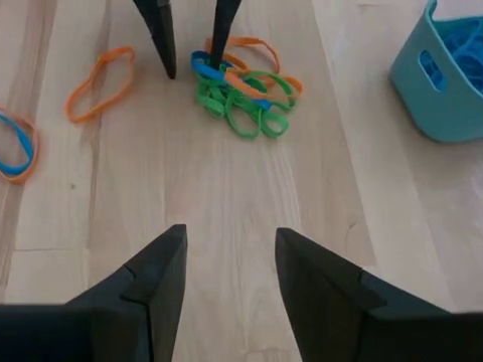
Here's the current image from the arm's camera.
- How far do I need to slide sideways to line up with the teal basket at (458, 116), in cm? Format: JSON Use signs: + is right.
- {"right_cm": 16.6}
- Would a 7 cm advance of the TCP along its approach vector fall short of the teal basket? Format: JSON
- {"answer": true}
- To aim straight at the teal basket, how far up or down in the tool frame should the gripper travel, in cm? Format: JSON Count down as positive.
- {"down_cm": -2.0}
